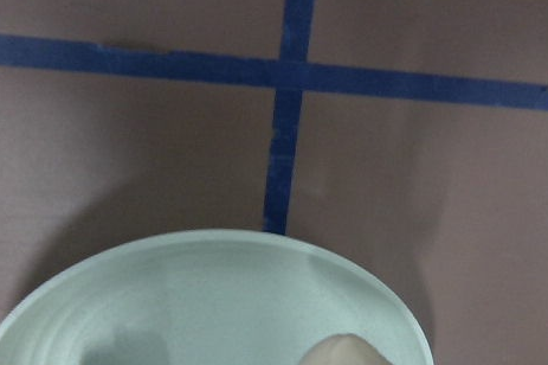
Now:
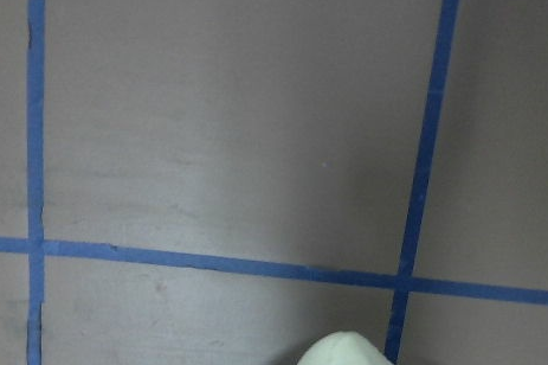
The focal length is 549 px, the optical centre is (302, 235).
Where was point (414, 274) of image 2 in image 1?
[311, 57]
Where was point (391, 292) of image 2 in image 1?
[270, 93]
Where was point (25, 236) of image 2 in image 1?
out of view
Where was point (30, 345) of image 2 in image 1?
out of view
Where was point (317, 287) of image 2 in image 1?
[130, 88]
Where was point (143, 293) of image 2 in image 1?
out of view
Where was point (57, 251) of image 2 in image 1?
out of view
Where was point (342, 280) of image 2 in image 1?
[176, 72]
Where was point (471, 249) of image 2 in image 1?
[415, 6]
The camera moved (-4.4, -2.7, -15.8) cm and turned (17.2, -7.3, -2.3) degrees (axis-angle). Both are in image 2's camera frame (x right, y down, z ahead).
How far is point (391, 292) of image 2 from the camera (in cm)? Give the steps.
In image 1: (270, 93)
Lens distortion: small
Corrected for the turn = (270, 93) rotated by (-17.2, 7.3, 2.3) degrees = (343, 261)
Disparity in x = 343 - 391 = -48 px
Pixels from centre = 343 - 302 = 41 px
Depth = (focal length · move right - pixels from centre · move ahead) / disparity = (549 · (-4.4) - 41 · (-15.8)) / (-48) = (-2415.6 - (-647.8)) / (-48) = -1767.8 / (-48) = 36.8 cm
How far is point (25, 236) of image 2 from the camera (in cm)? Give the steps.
In image 1: out of view, so can't triangulate
Depth by eye ≈ 35.3 cm
